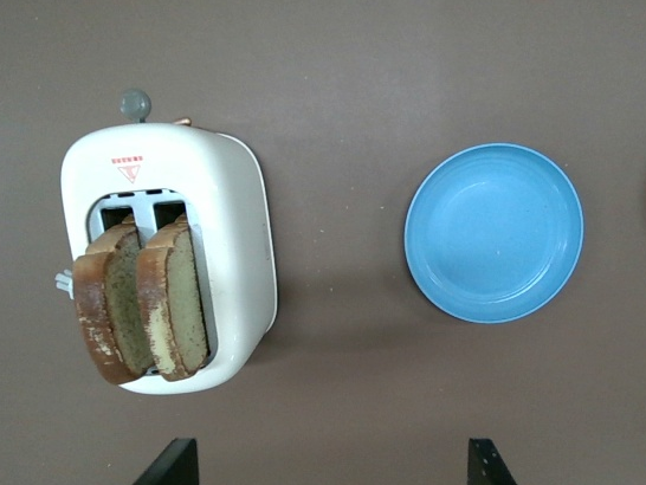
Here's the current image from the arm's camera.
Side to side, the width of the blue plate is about 19.7 centimetres.
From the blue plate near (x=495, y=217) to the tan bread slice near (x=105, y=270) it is 39.0 centimetres.
